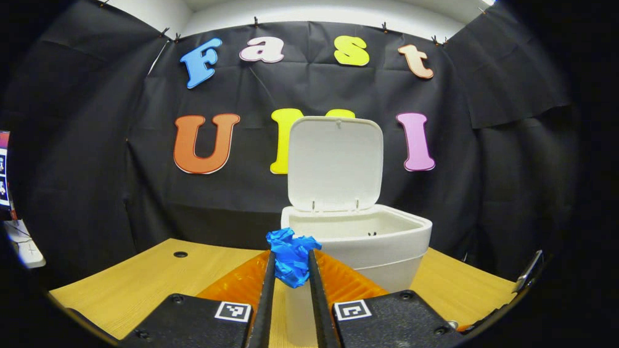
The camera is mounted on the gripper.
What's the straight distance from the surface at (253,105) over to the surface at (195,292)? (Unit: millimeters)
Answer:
~795 mm
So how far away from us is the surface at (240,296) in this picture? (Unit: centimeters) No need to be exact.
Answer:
~7 cm
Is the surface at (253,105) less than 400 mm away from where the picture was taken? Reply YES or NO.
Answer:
NO
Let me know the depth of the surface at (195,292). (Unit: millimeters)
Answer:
~336 mm
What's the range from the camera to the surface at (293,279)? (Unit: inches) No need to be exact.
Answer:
~5 in
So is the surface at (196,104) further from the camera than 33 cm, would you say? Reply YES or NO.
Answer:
YES
